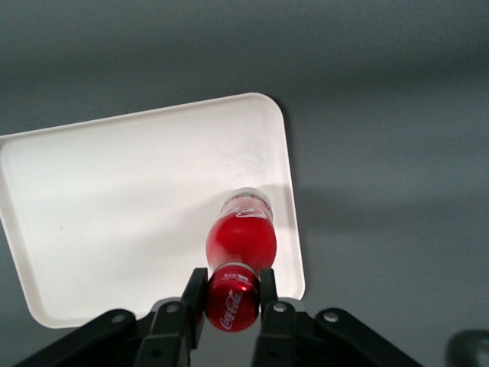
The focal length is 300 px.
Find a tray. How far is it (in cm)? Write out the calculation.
Position in the image: (111, 202)
Endpoints: (5, 230), (293, 193)
Span in pixels = √((293 − 5)² + (230 − 193)²) = 290 px
True span ≈ 38.3 cm
Depth = focal length × true span / span in pixels = 300 × 38.3 / 290 = 39.6 cm
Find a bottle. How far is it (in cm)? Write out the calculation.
Position in the image: (241, 241)
Endpoints: (207, 259), (273, 259)
Span in pixels = 273 − 207 = 66 px
True span ≈ 4.4 cm
Depth = focal length × true span / span in pixels = 300 × 4.4 / 66 = 20.0 cm
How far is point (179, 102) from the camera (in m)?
0.341
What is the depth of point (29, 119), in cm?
36.0
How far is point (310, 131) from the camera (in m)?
0.335
